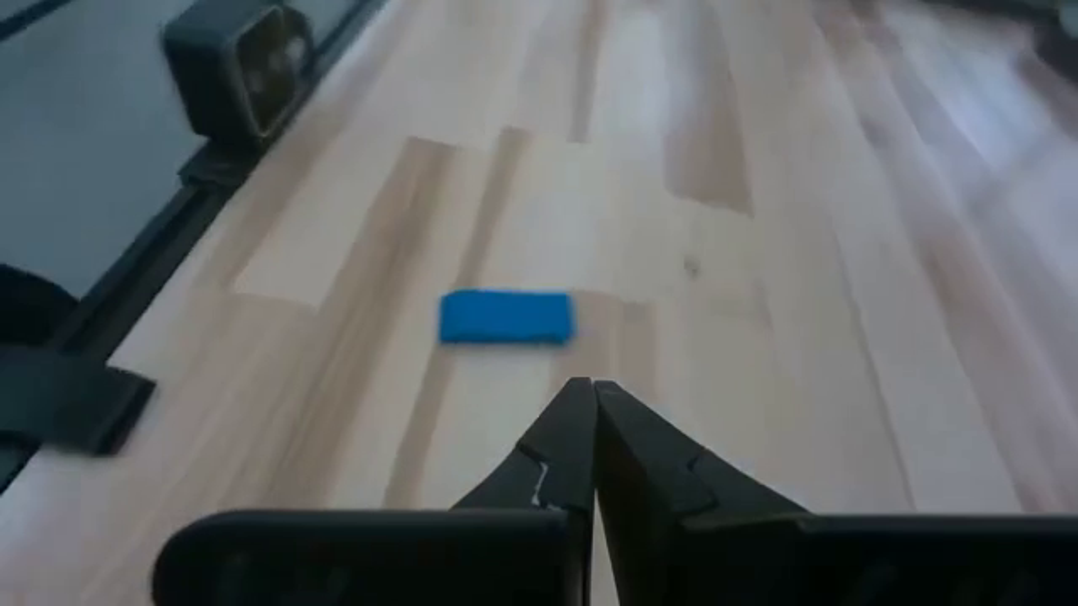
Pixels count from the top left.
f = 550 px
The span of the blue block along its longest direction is 2.0 inches.
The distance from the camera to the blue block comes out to 8.0 inches.
